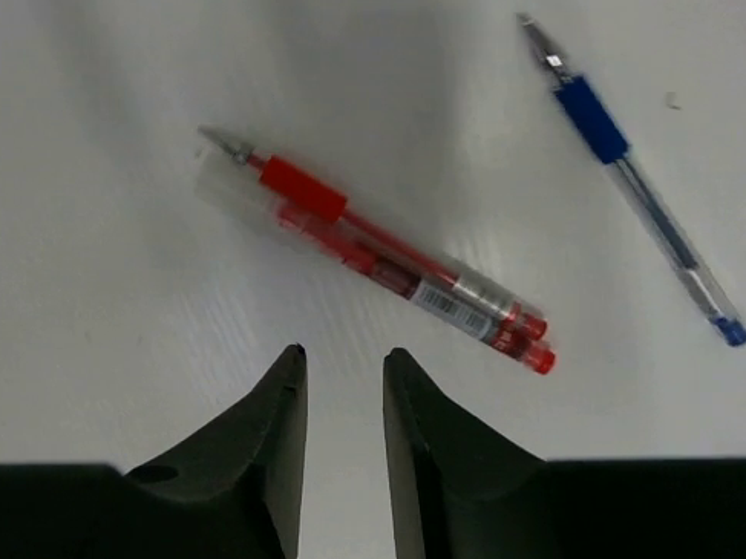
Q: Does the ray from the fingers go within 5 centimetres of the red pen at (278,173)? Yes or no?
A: Yes.
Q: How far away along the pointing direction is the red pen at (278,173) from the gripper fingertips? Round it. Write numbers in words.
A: Eight centimetres.
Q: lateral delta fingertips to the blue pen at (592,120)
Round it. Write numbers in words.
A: Right: eight centimetres.
